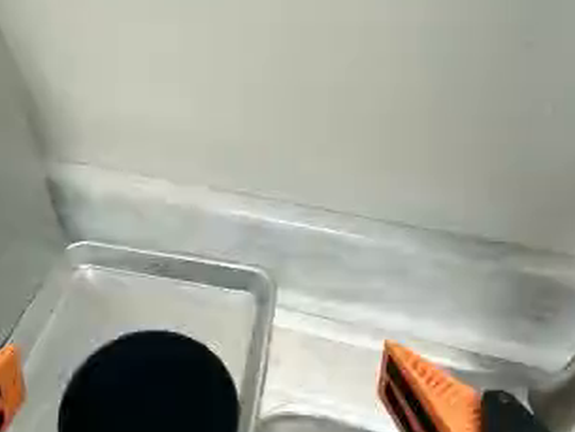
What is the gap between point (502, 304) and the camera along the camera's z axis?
45.9cm

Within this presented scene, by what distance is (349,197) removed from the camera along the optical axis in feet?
1.442

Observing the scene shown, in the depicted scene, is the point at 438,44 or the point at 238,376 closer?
the point at 438,44

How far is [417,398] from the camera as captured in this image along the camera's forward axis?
15.4cm

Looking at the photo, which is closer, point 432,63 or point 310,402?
point 432,63

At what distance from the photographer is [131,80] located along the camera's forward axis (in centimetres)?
38.9

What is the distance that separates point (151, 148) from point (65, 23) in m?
0.129

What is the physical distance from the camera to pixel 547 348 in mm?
476

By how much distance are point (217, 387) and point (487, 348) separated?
0.336 meters

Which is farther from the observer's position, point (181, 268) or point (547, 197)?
point (181, 268)

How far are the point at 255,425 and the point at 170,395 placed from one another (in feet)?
0.372

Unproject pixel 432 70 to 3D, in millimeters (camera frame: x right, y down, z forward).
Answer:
(100, -102, 358)

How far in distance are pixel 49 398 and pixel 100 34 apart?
0.317 metres

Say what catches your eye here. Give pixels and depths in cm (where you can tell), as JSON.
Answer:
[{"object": "dark cup", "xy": [151, 421]}, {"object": "metal tray", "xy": [48, 332], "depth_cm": 39.9}]

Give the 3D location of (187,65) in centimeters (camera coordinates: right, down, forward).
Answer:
(-8.4, -12.4, 37.5)

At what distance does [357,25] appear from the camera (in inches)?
13.55

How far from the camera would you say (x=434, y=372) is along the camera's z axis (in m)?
0.160

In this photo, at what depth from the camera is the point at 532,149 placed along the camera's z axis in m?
0.390
